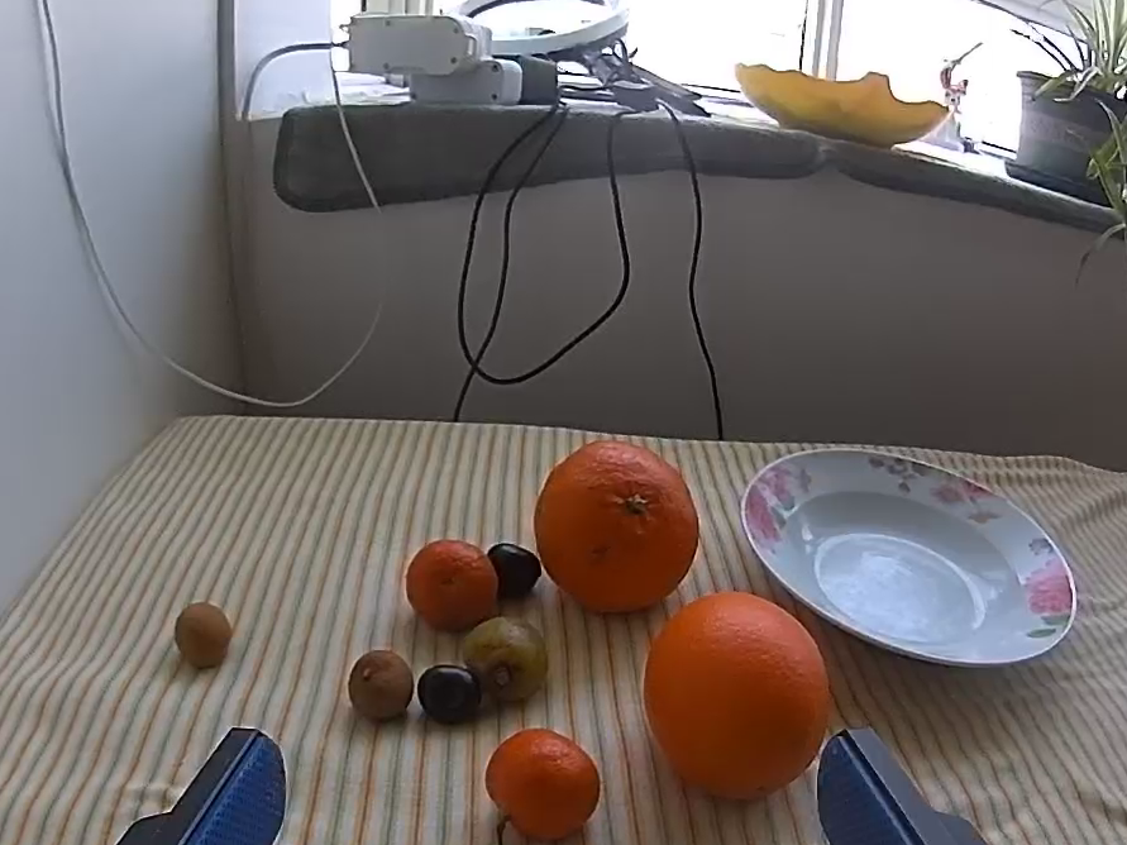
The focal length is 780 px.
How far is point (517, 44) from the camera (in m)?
0.77
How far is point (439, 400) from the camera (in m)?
0.63
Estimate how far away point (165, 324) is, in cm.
48.1
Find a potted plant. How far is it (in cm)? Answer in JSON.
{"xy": [1104, 134], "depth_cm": 47.0}
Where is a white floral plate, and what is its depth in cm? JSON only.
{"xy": [899, 550], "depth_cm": 39.1}
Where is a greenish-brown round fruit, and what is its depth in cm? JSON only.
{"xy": [506, 654], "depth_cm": 29.1}
